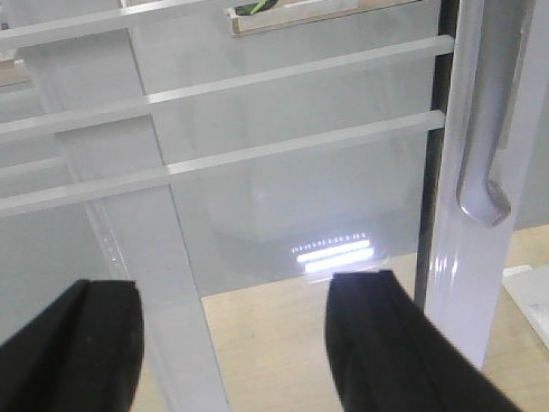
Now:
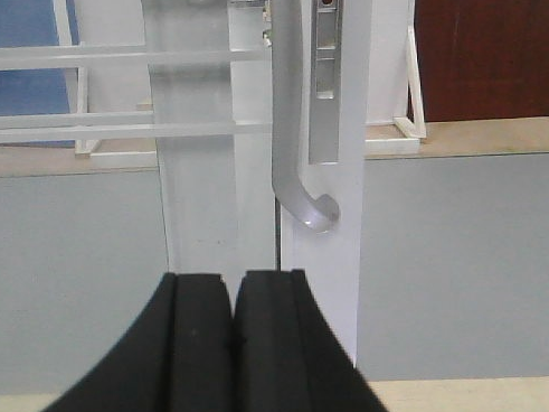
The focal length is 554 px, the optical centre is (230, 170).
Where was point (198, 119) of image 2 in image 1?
[119, 179]
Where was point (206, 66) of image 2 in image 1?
[115, 126]
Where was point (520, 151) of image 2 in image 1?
out of view
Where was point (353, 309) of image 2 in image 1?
[313, 307]
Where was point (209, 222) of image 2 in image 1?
[153, 269]
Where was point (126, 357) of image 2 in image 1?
on the gripper
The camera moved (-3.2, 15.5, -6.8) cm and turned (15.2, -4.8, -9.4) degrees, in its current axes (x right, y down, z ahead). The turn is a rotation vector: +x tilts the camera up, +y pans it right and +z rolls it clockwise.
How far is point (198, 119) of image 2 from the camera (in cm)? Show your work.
Same point in image 1: (119, 179)
Lens distortion: small
With the camera's turn undone = (119, 179) rotated by (-15.2, 4.8, 9.4) degrees = (151, 313)
Disparity in y = 313 − 119 = 194 px
Pixels from centre = 313 − 170 = 143 px
Depth = (focal length × move down − pixels from centre × move ahead) ÷ disparity = (554 × 15.5 − 143 × (-6.8)) ÷ 194 = (8587 − (-972.4)) ÷ 194 = 9559.4 ÷ 194 = 49.3 cm
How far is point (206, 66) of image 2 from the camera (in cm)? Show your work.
Same point in image 1: (115, 126)
Lens distortion: small
With the camera's turn undone = (115, 126) rotated by (-15.2, 4.8, 9.4) degrees = (158, 259)
Disparity in y = 259 − 66 = 193 px
Pixels from centre = 259 − 170 = 89 px
Depth = (focal length × move down − pixels from centre × move ahead) ÷ disparity = (554 × 15.5 − 89 × (-6.8)) ÷ 193 = (8587 − (-605.2)) ÷ 193 = 9192.2 ÷ 193 = 47.6 cm
